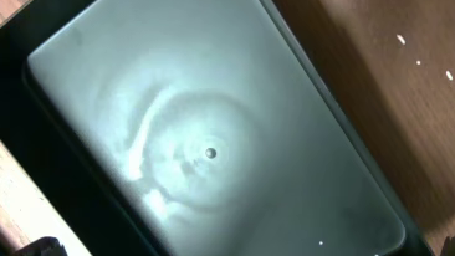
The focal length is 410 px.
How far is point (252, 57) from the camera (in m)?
0.254
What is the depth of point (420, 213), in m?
0.268
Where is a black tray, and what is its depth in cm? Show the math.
Pixel: (1, 76)
Edges: (76, 234), (319, 76)
Size in the image = √((319 - 76)² + (234 - 76)²) = 290 px
True size ≈ 18.7 cm
Depth = focal length × true size / size in the image = 410 × 18.7 / 290 = 26.4 cm
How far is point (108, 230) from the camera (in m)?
0.281
